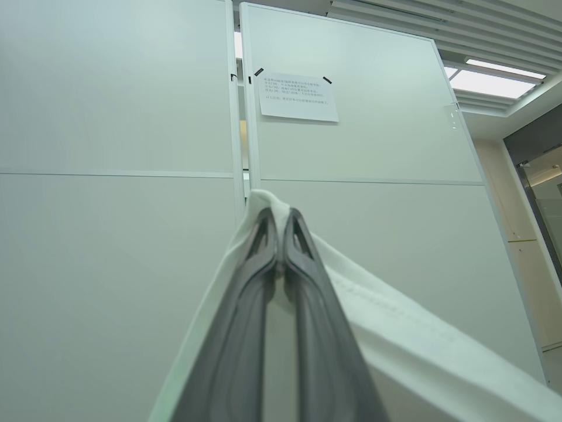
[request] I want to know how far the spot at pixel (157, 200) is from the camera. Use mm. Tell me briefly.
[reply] Close to 809 millimeters.
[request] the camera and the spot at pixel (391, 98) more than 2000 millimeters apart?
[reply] nope
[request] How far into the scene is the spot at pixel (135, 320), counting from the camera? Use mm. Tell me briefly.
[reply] Its depth is about 702 millimeters.
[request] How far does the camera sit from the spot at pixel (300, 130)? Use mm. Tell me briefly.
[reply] I'd say 1034 millimeters.
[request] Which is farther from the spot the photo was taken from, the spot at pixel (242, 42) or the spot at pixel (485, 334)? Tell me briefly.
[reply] That's the spot at pixel (242, 42).
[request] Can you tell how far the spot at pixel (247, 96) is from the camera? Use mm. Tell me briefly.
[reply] Looks like 1018 millimeters.
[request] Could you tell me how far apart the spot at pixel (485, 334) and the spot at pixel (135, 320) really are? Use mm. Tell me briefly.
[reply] About 1079 millimeters, straight-line.
